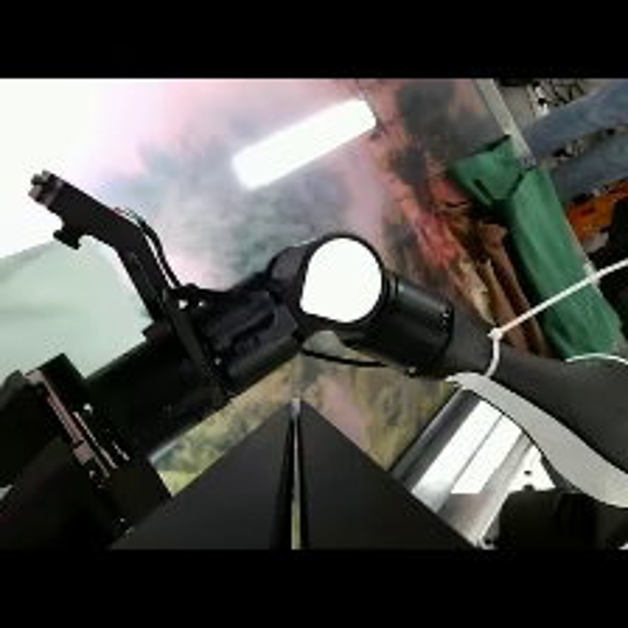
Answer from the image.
point [525, 194] depth: 87.5 cm.
camera-to-point [121, 102] distance: 63.0 cm.
point [413, 152] distance to camera: 89.4 cm.
more distant of point [133, 295] / point [276, 245]: Point [276, 245].
